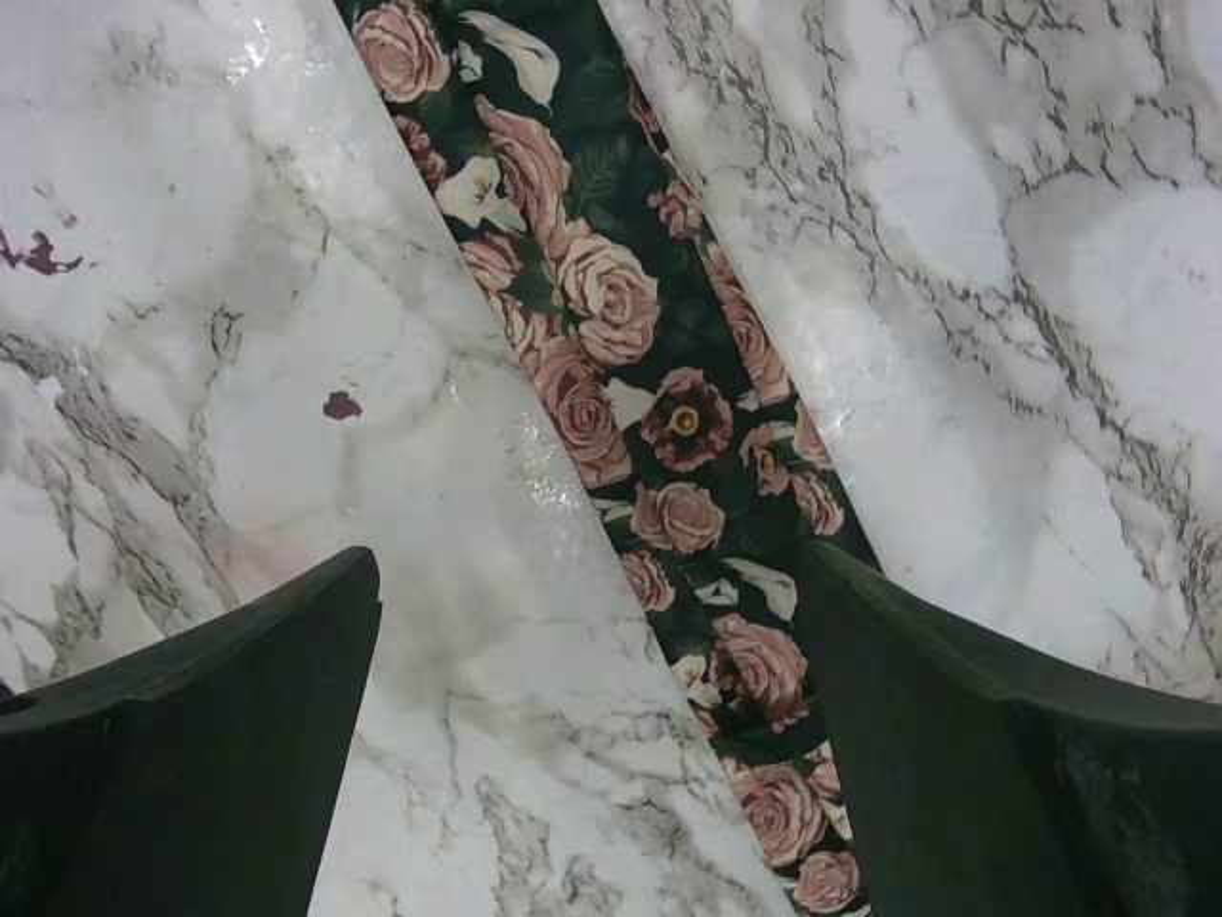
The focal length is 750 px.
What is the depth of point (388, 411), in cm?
19.2
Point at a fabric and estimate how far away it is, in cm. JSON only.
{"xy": [516, 104], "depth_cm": 16.2}
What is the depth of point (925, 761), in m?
0.088
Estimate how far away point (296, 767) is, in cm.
10.9
